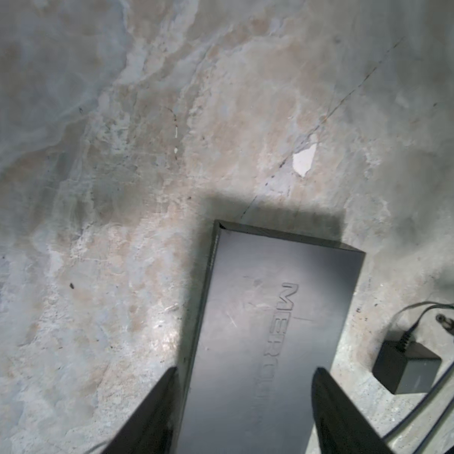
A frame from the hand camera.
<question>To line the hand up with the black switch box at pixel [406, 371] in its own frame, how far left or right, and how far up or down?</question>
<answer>right 0.140 m, then down 0.109 m</answer>
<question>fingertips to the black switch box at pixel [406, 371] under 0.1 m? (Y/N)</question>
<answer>N</answer>
